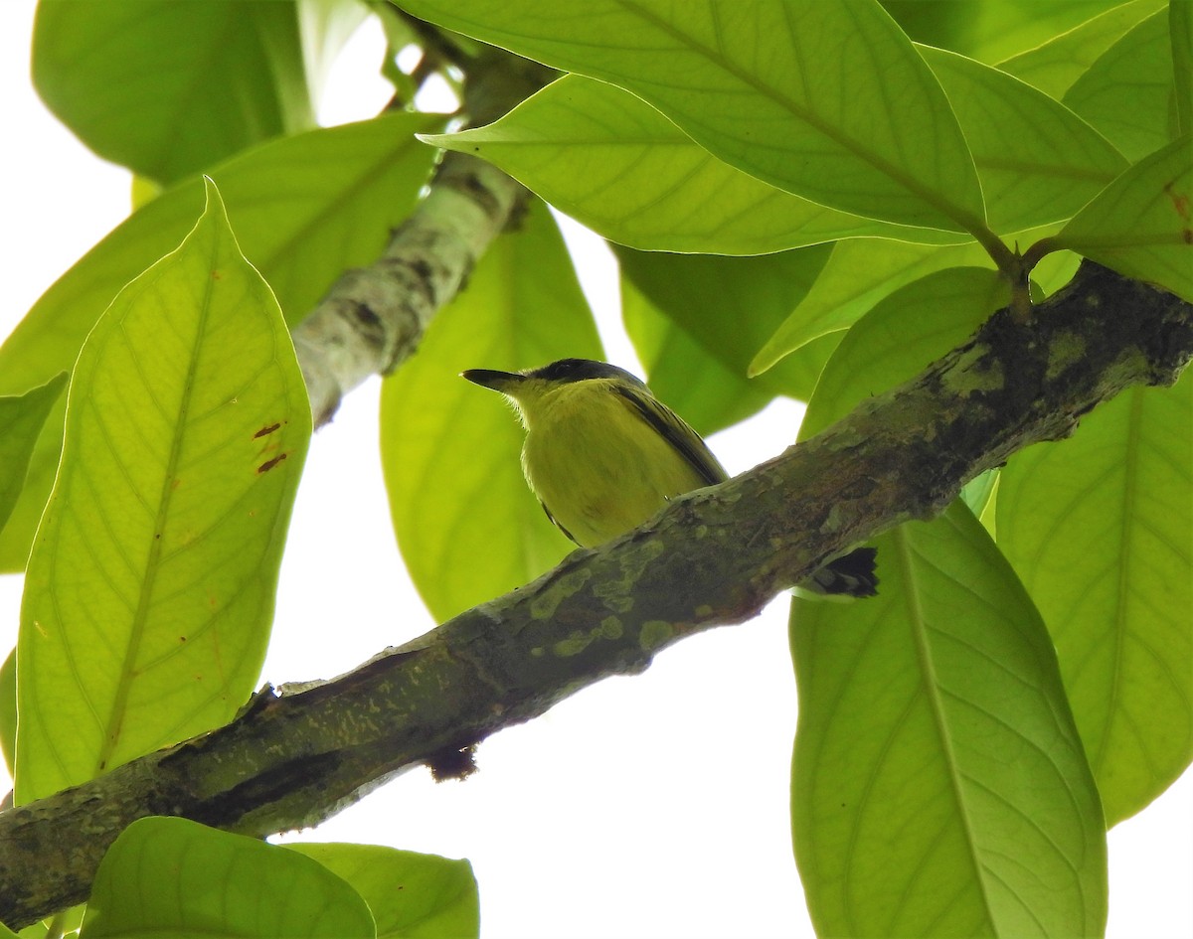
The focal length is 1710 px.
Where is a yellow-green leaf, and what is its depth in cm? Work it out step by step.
Position in the image: (159, 516)
Endpoints: (87, 778), (216, 192)
Size in pixels = √((216 − 87)² + (778 − 192)²) = 600 px
True size ≈ 11.6 cm
Distance from the camera = focal length × true size / size in pixels = 1710 × 11.6 / 600 = 33.1 cm
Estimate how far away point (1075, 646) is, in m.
0.387
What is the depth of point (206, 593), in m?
0.330
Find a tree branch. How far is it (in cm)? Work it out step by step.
Position in the image: (418, 252)
Endpoints: (314, 413), (539, 67)
Size in pixels = √((539 − 314)² + (413 − 67)²) = 413 px
True size ≈ 10.7 cm
Distance from the camera = focal length × true size / size in pixels = 1710 × 10.7 / 413 = 44.3 cm
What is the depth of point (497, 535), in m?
0.521
